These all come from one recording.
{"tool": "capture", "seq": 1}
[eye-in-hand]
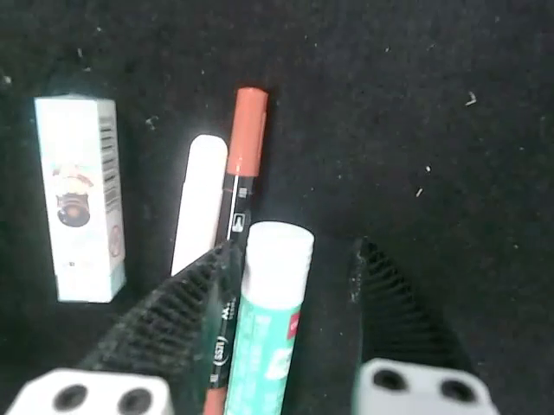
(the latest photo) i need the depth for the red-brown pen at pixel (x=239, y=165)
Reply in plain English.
About 0.115 metres from the camera.
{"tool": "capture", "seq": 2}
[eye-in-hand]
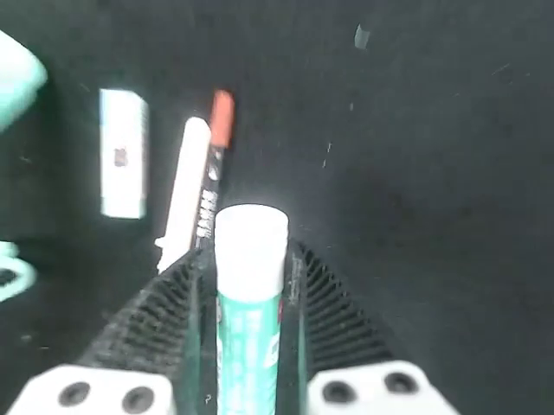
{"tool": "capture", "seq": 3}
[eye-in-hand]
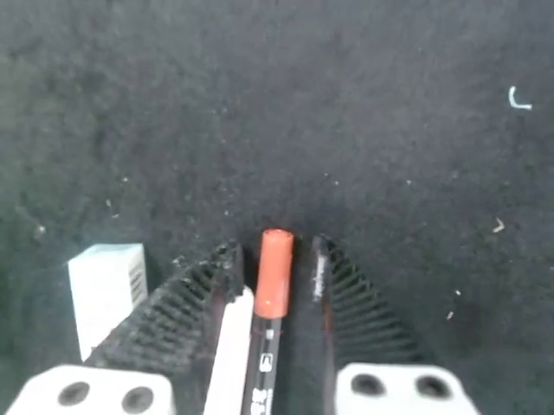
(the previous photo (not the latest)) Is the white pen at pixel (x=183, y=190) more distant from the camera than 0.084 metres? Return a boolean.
True
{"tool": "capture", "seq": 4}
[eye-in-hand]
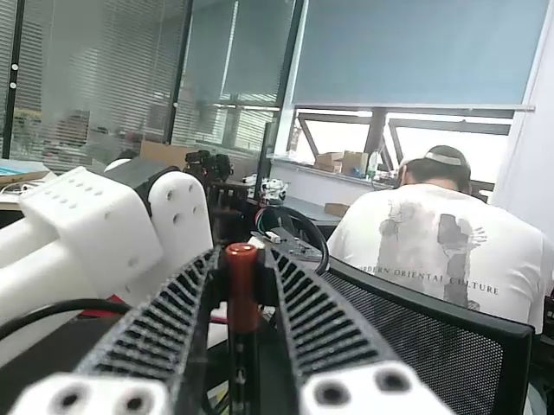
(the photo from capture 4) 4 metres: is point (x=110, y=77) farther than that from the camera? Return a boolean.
False
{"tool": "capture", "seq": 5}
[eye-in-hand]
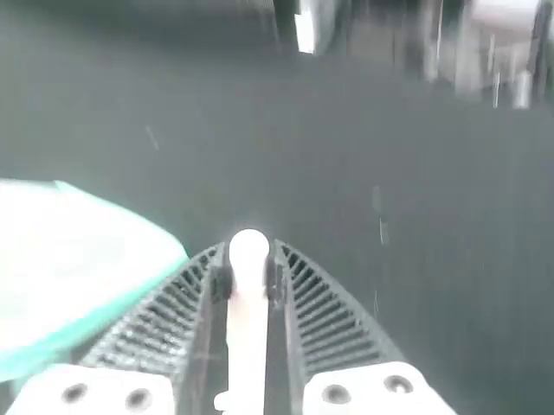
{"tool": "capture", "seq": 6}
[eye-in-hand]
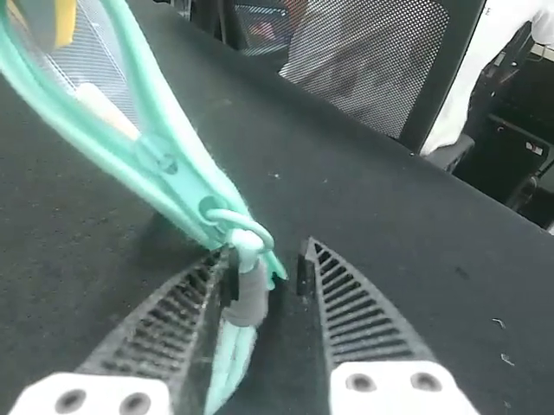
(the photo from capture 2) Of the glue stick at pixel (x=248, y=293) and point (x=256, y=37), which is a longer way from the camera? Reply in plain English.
I'd go with point (x=256, y=37).
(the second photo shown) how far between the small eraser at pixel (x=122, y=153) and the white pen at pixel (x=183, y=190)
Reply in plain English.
About 0.035 metres, straight-line.
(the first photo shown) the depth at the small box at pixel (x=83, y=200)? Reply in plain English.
Close to 0.110 metres.
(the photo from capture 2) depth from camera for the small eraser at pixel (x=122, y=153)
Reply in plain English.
0.193 metres.
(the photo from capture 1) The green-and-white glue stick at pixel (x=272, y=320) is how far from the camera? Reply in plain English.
I'd say 0.118 metres.
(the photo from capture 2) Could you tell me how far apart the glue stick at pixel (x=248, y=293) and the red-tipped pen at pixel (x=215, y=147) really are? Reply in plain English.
I get 0.102 metres.
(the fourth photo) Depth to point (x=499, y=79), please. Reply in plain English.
Maybe 2.182 metres.
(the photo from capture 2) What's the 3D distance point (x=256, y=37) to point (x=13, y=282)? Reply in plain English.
About 0.178 metres apart.
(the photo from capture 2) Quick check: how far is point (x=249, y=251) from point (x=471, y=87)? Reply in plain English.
Roughly 0.177 metres in a straight line.
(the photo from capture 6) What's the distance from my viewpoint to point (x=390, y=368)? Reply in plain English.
Somewhere near 0.082 metres.
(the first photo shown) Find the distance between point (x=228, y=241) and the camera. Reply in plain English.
It's roughly 0.120 metres from the lens.
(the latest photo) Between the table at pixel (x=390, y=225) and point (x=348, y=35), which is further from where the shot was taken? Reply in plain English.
Point (x=348, y=35) is further.
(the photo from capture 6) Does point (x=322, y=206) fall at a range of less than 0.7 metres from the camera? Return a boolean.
True
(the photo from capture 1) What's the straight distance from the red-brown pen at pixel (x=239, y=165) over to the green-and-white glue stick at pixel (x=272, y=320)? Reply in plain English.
They're about 0.047 metres apart.
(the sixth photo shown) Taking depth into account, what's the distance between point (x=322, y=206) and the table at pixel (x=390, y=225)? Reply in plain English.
Straight line: 0.065 metres.
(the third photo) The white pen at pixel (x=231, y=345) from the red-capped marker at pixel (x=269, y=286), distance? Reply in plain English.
They're about 0.023 metres apart.
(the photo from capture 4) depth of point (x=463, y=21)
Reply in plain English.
Roughly 2.360 metres.
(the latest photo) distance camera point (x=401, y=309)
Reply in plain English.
Its depth is about 0.294 metres.
